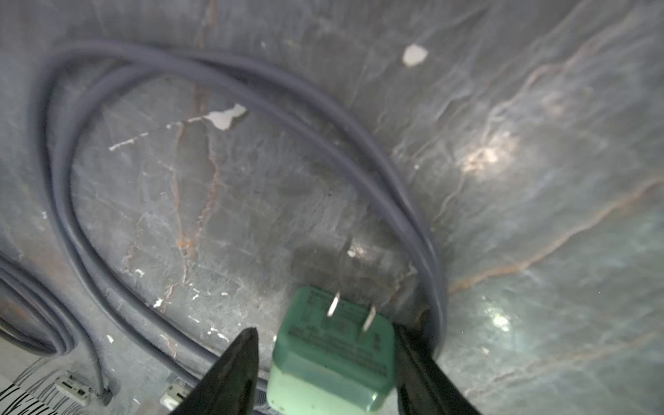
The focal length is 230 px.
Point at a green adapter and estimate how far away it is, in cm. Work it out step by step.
Location: (333, 355)
Opposite edges: (274, 347), (394, 366)
Size in the image = sqrt((394 - 274)^2 + (366 - 347)^2) = 121 px
Actual size: about 4.1 cm
Depth = focal length * actual size / size in the image = 230 * 4.1 / 121 = 7.8 cm
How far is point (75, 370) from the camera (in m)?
0.258
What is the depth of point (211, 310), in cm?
12.7
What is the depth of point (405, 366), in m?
0.075
